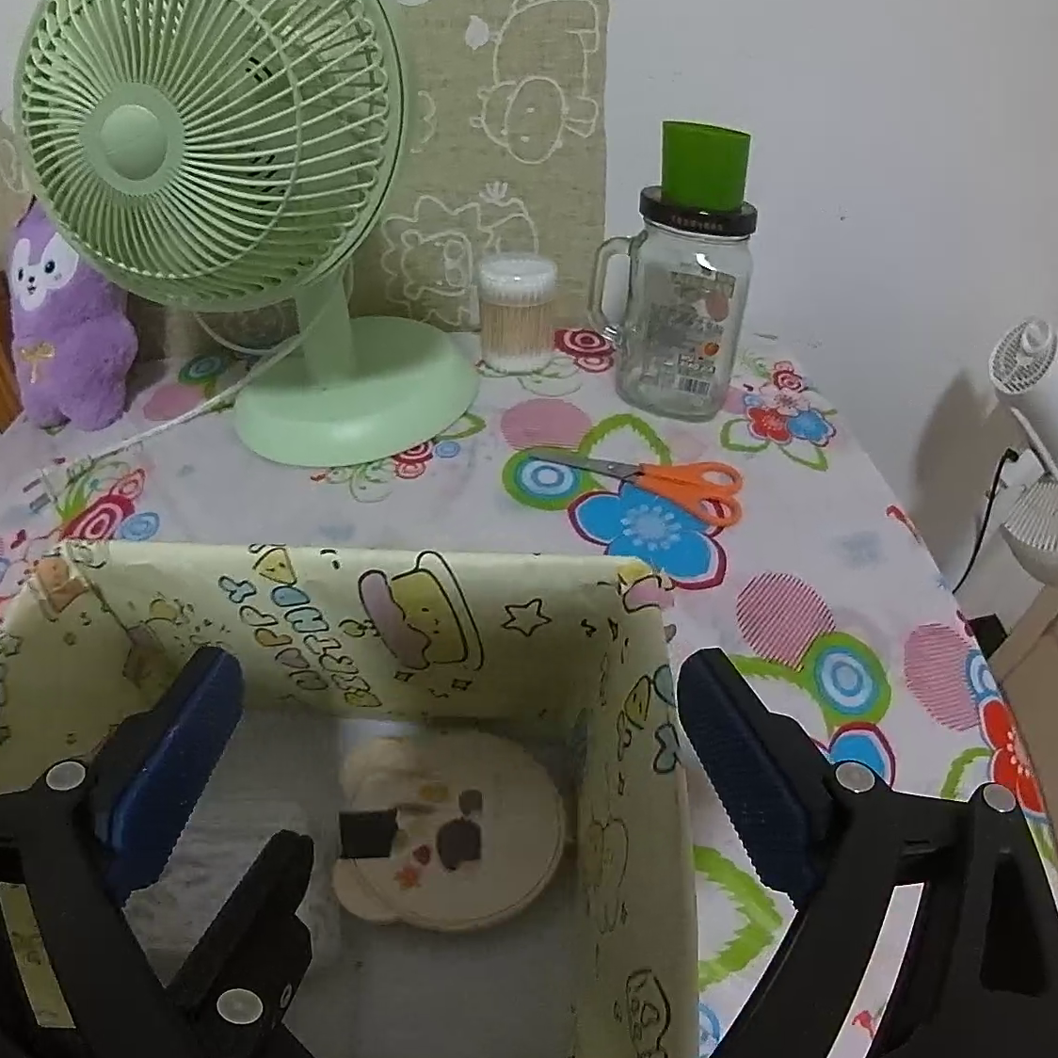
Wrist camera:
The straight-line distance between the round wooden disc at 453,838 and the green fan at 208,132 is 0.28 meters.
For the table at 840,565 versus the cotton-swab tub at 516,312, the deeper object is the cotton-swab tub.
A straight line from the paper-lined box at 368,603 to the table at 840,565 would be 0.25 meters long.
